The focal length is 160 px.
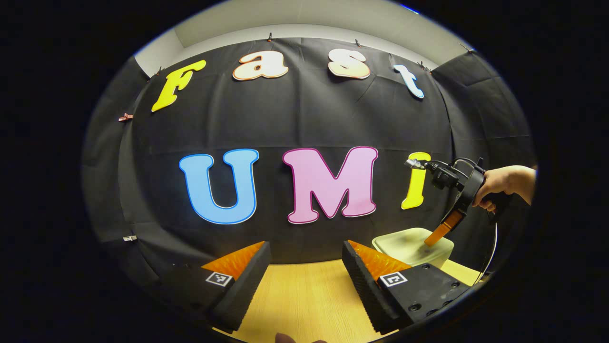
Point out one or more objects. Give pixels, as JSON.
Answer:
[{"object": "pale bin", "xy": [430, 259]}]

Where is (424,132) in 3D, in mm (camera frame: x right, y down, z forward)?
(412, -160, 385)

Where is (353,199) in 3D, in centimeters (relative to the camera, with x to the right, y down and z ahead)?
(13.8, 8.3, 40.8)

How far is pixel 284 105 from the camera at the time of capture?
379mm

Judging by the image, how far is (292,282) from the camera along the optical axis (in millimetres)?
366

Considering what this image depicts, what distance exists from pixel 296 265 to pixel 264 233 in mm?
209

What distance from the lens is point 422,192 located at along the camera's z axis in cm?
39.8

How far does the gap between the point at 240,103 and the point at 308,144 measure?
24.9 cm

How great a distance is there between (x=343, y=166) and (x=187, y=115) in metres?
0.546

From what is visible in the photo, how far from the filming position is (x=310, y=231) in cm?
44.6

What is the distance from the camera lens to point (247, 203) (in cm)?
38.8

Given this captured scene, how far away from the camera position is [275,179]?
38.9cm

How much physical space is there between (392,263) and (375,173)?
0.358m

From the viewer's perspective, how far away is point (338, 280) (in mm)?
395

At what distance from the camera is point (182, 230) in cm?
39.6
